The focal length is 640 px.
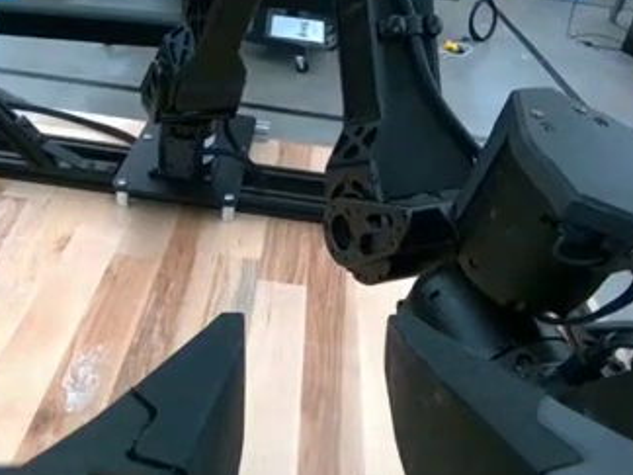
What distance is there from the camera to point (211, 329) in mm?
97

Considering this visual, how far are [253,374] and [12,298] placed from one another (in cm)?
20.2

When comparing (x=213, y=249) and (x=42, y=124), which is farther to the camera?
(x=42, y=124)

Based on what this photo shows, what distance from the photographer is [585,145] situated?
245 mm

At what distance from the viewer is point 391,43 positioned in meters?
0.31

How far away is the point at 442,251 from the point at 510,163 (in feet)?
0.19

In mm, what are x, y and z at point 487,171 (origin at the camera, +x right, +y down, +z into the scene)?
(67, -27, 259)

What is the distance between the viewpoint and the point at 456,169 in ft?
1.06

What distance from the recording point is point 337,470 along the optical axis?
412 mm

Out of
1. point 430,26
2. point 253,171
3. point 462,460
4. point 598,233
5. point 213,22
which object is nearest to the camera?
point 462,460

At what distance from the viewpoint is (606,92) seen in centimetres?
387.3

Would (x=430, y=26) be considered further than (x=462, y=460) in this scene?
Yes

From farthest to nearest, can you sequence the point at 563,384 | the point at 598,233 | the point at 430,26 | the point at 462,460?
1. the point at 430,26
2. the point at 563,384
3. the point at 598,233
4. the point at 462,460

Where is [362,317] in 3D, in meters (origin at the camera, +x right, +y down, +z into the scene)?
(0.037, 0.067, 0.542)

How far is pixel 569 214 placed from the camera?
0.23 meters

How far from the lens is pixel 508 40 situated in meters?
4.48

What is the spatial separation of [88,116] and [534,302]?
0.65 m

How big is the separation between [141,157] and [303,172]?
176 mm

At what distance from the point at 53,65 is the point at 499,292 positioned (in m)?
3.14

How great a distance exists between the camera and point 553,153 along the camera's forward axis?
0.773 ft

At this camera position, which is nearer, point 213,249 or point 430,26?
point 430,26

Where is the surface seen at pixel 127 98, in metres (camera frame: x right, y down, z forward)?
(-0.854, -0.628, 2.792)

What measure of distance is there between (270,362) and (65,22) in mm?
701
